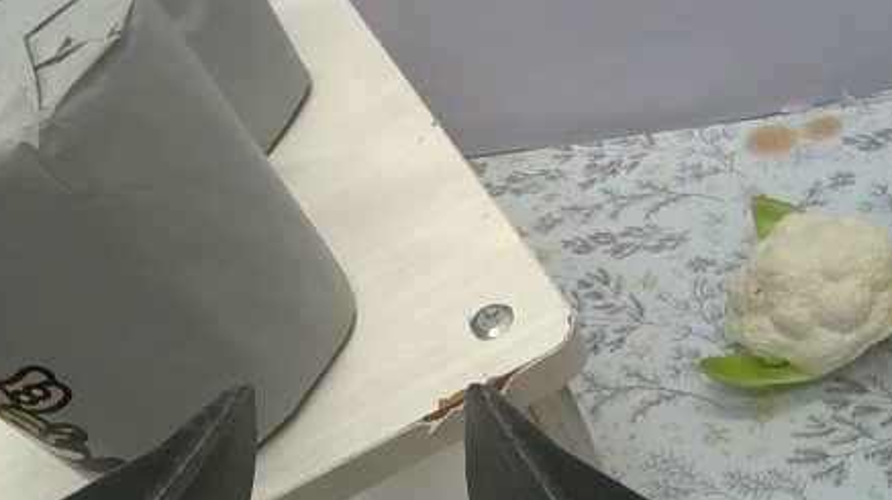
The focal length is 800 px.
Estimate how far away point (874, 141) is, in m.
0.637
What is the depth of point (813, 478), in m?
0.492
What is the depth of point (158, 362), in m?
0.187
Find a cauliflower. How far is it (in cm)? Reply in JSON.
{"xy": [821, 290], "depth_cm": 48.4}
